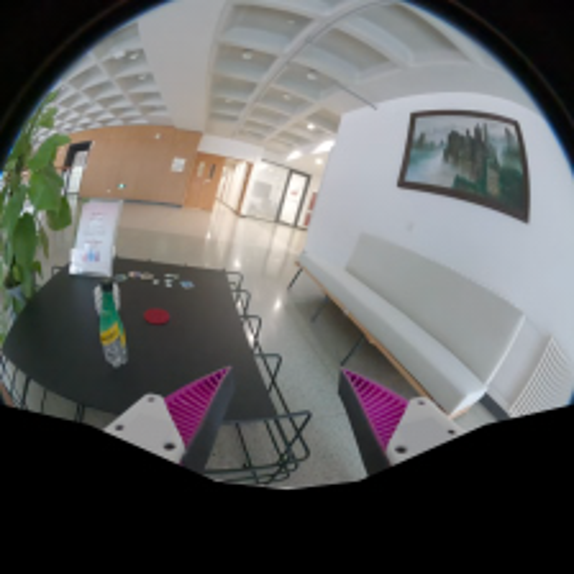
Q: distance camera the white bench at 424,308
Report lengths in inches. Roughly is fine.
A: The camera is 59 inches from the white bench at 424,308.
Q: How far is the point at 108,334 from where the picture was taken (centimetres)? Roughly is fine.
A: I'd say 35 centimetres.
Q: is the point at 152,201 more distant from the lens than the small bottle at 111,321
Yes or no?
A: Yes
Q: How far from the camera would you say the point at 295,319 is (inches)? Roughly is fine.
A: Close to 70 inches.
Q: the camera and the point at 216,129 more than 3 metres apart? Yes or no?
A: Yes
